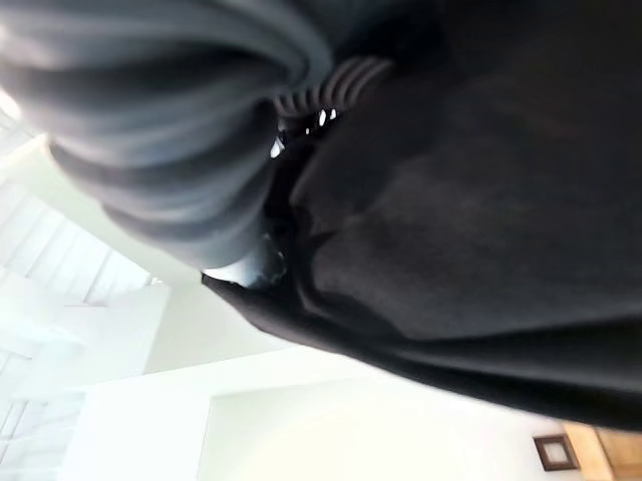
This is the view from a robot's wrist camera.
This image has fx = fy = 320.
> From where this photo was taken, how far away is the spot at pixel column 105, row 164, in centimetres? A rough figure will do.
7 centimetres
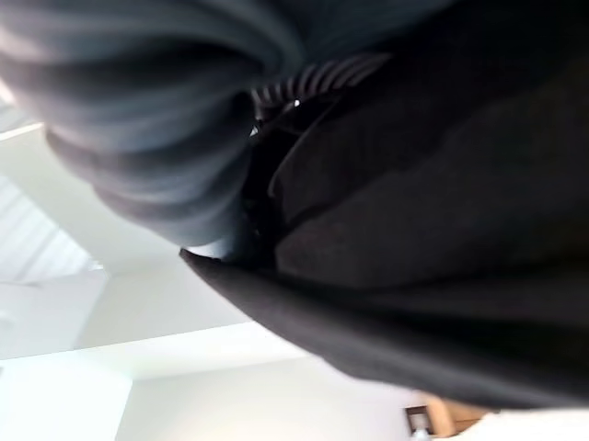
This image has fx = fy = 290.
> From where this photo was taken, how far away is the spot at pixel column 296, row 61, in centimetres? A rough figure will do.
8 centimetres
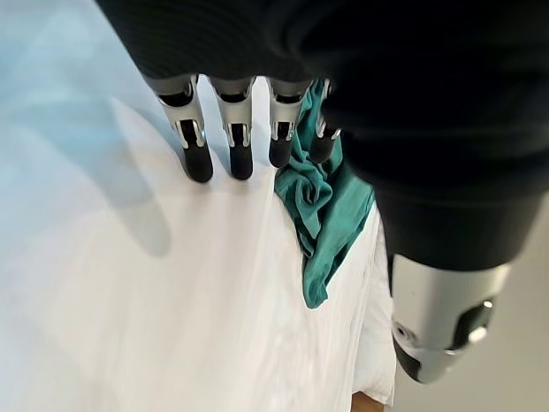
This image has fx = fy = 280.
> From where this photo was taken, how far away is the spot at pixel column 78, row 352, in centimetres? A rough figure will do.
10 centimetres
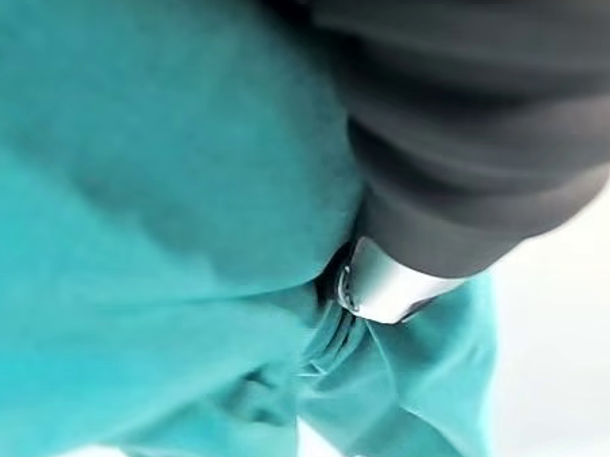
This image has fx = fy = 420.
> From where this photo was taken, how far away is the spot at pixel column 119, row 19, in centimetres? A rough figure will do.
7 centimetres
